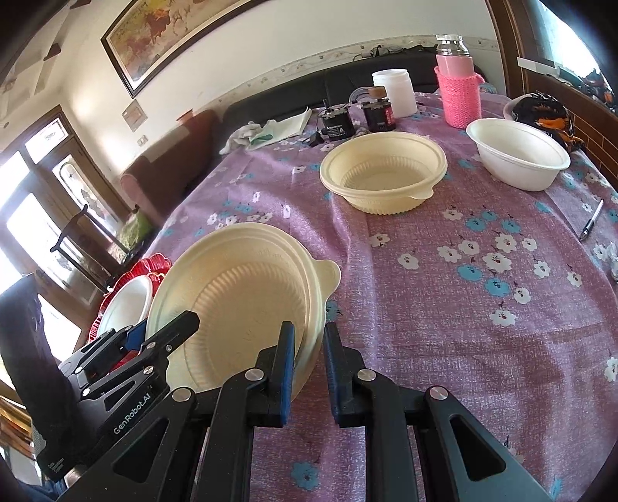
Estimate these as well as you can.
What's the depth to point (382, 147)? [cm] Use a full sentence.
The z-distance from the camera to point (382, 147) is 27.7 centimeters.
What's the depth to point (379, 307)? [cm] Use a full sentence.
The z-distance from the camera to point (379, 307) is 18.2 centimeters.
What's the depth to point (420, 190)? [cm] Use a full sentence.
The z-distance from the camera to point (420, 190) is 18.8 centimeters.
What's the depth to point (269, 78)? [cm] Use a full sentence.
The z-distance from the camera to point (269, 78) is 133.6 centimeters.
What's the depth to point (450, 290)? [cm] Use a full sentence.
The z-distance from the camera to point (450, 290) is 16.4 centimeters.
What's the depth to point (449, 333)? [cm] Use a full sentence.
The z-distance from the camera to point (449, 333) is 14.4 centimeters.
